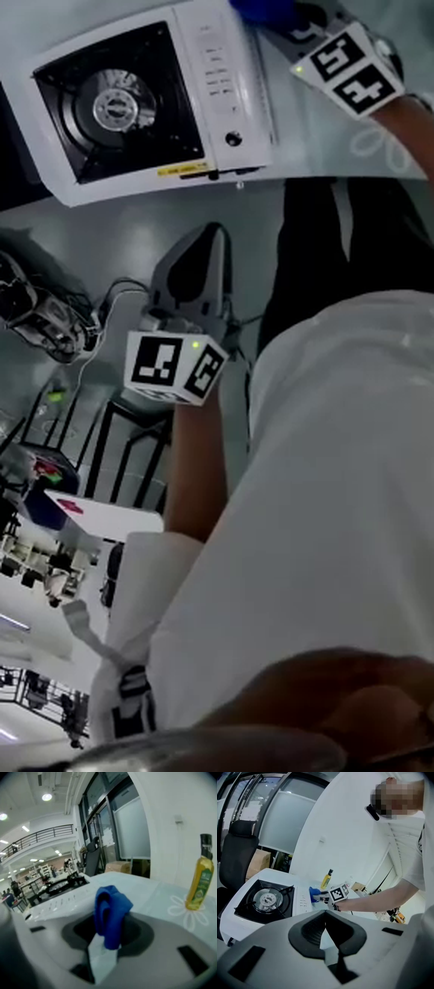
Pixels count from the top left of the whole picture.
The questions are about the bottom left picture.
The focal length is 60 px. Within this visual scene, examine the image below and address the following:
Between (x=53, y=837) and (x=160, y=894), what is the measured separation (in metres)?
5.63

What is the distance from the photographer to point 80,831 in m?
2.98

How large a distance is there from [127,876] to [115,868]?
755 mm

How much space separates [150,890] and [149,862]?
1.79m

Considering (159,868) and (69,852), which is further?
(69,852)

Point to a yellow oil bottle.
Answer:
[199, 874]

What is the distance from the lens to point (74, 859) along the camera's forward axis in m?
4.18

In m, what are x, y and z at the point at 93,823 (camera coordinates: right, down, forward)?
(-0.542, -2.154, 1.845)

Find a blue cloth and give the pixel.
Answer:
(110, 912)

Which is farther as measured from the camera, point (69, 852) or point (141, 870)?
point (69, 852)

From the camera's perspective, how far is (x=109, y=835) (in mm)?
1556

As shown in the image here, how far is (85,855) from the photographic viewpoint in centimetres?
248.1

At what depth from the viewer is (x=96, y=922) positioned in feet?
0.28

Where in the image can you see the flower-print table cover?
(182, 908)

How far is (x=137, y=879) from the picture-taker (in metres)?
0.36

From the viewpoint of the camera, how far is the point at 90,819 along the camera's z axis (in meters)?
1.96

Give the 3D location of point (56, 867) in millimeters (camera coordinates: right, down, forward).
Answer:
(-4657, -1082, 4630)

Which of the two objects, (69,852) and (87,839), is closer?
(87,839)

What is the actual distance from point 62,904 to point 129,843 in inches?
60.81

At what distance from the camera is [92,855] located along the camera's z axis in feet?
2.52
